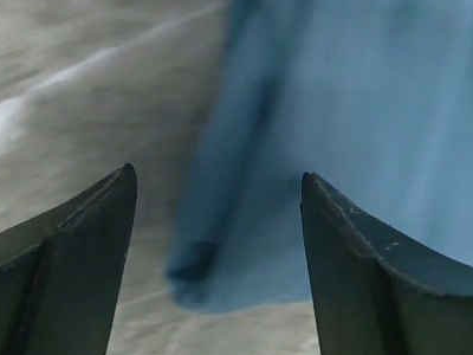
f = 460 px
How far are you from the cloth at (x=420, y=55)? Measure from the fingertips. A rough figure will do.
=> Estimated at 89 mm.
